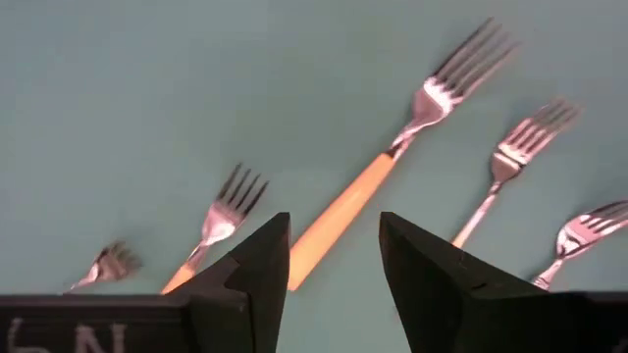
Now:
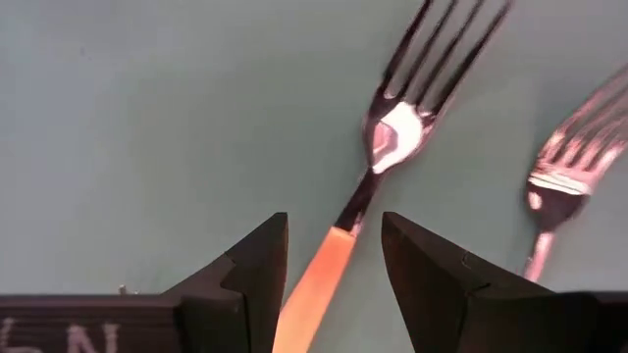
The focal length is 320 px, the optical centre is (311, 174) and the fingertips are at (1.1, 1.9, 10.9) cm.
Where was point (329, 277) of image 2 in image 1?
[368, 184]
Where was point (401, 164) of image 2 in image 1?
[431, 126]
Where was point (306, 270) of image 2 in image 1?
[353, 181]
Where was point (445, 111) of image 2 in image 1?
[465, 98]
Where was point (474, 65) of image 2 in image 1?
[486, 75]
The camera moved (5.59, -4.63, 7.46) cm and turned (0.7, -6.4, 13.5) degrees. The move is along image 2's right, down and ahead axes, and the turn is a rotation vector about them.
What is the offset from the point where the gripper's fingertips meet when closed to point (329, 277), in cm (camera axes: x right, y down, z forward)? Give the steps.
Match in image 1: (368, 184)
Lens distortion: small
Without the rotation = (368, 184) rotated by (-0.7, 6.4, -13.5) degrees = (407, 170)
Parallax in y = 170 - 277 = -107 px
Pixels from centre = 170 - 174 = -4 px
Depth = (focal length * move down - pixels from centre * move ahead) / parallax = (320 * (-4.63) - (-4) * 7.46) / (-107) = (-1481.6 - (-29.84)) / (-107) = -1451.76 / (-107) = 13.6 cm
Right of the camera = (x - centre x) * depth / focal length = (329 - 311) * 13.6 / 320 = 0.8 cm
Down from the camera = (y - centre y) * depth / focal length = (277 - 174) * 13.6 / 320 = 4.4 cm
From the fingertips = (right, down, depth) - fingertips = (0.8, 4.4, 13.6) - (1.1, 1.9, 10.9) = (-0.3, 2.5, 2.7) cm
Between the fingers? no
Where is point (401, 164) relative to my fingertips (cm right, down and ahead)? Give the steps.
Match in image 1: (431, 126)
Lens distortion: small
Without the rotation = (431, 126) rotated by (-0.7, 6.4, -13.5) degrees = (458, 96)
Parallax in y = 96 - 164 = -68 px
Pixels from centre = 96 - 174 = -78 px
Depth = (focal length * move down - pixels from centre * move ahead) / parallax = (320 * (-4.63) - (-78) * 7.46) / (-68) = (-1481.6 - (-581.88)) / (-68) = -899.72 / (-68) = 13.2 cm
Right of the camera = (x - centre x) * depth / focal length = (401 - 311) * 13.2 / 320 = 3.7 cm
Down from the camera = (y - centre y) * depth / focal length = (164 - 174) * 13.2 / 320 = -0.4 cm
From the fingertips = (right, down, depth) - fingertips = (3.7, -0.4, 13.2) - (1.1, 1.9, 10.9) = (2.6, -2.3, 2.3) cm
Between the fingers? no
